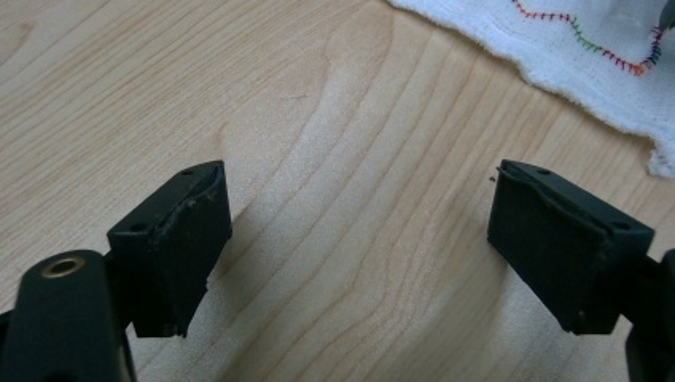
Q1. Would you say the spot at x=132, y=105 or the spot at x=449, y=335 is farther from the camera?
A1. The spot at x=132, y=105 lies farther out.

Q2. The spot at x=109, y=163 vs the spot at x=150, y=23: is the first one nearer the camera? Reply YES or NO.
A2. YES

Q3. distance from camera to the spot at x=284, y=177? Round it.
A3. 11 centimetres.

